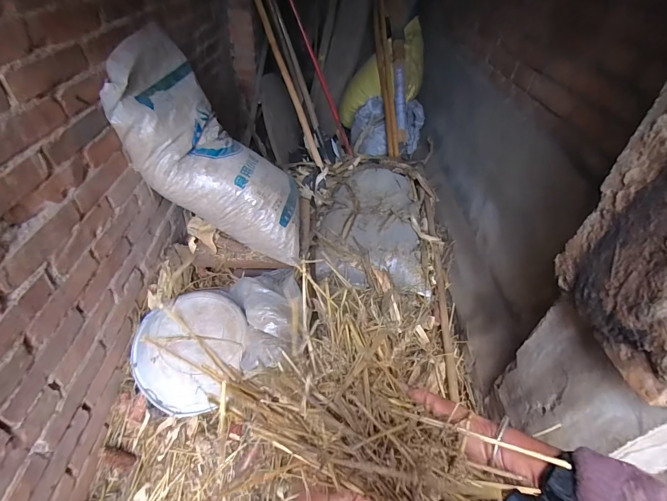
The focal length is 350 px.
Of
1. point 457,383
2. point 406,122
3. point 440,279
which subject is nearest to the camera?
point 457,383

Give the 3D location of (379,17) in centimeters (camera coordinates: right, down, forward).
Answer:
(24.4, -123.8, 183.9)

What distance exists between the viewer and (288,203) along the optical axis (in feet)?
3.591

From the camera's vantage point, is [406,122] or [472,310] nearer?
[472,310]

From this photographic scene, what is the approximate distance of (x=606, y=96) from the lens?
28.87 inches

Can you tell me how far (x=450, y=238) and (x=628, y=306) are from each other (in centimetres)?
86.6

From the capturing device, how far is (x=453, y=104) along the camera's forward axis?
1499 mm

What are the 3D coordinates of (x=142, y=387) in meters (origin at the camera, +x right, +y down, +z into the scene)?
(-0.481, 0.343, 0.870)

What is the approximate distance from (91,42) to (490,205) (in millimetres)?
1183

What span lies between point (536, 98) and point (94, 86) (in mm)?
1125

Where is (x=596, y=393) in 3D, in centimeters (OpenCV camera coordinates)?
(43.7, 23.8, 57.5)

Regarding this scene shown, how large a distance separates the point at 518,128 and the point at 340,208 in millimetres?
675

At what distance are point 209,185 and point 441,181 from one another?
101.7 cm

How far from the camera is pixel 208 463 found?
0.875 m

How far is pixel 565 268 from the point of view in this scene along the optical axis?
22.52 inches

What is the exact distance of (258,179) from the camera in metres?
1.054

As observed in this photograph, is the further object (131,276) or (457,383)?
(457,383)

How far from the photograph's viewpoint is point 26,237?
627mm

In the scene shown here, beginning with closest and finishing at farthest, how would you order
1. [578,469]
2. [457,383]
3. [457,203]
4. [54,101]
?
[578,469], [54,101], [457,383], [457,203]

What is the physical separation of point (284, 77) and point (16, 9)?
3.551ft

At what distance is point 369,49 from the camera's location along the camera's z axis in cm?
201.0

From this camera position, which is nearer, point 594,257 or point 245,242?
point 594,257

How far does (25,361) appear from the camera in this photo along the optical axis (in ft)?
2.035
